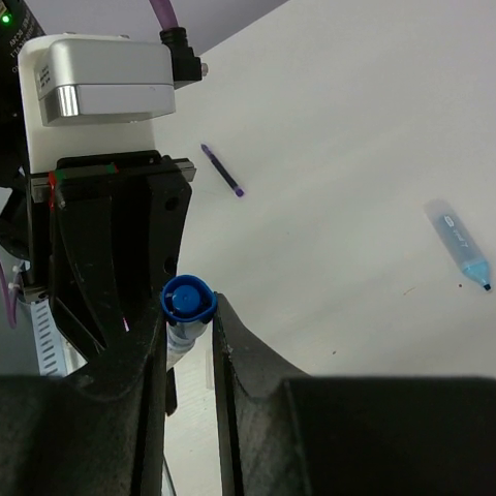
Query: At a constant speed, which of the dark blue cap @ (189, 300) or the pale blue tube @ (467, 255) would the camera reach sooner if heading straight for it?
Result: the dark blue cap
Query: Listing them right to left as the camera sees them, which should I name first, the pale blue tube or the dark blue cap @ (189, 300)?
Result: the pale blue tube
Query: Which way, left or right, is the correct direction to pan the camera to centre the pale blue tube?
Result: right
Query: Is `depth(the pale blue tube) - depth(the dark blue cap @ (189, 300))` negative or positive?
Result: positive
